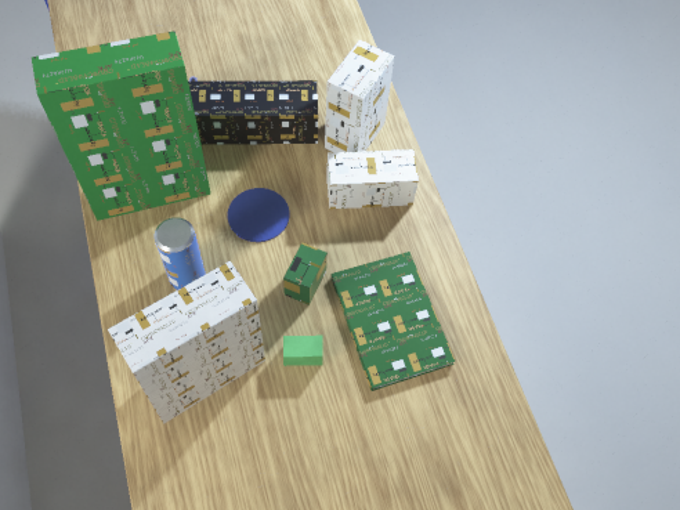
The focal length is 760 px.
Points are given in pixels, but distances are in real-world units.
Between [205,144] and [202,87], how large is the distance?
0.309ft

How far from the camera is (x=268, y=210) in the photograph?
120.3 centimetres

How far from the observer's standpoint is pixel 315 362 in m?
1.084

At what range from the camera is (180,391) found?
99.2cm

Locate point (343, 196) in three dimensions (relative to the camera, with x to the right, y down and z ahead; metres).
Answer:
(0.006, -0.090, 1.182)

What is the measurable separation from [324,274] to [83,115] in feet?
1.331

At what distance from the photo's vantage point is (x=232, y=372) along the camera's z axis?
3.452 ft

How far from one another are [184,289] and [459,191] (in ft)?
4.637

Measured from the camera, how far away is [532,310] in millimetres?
2036

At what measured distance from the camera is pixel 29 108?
7.465 feet

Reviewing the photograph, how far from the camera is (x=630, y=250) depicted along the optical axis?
2131mm

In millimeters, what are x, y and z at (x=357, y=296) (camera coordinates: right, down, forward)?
(26, 61, 1130)

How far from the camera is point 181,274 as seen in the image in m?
1.083

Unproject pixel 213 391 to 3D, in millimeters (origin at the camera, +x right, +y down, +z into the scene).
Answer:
(-173, 187, 1067)

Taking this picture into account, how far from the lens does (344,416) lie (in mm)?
1062
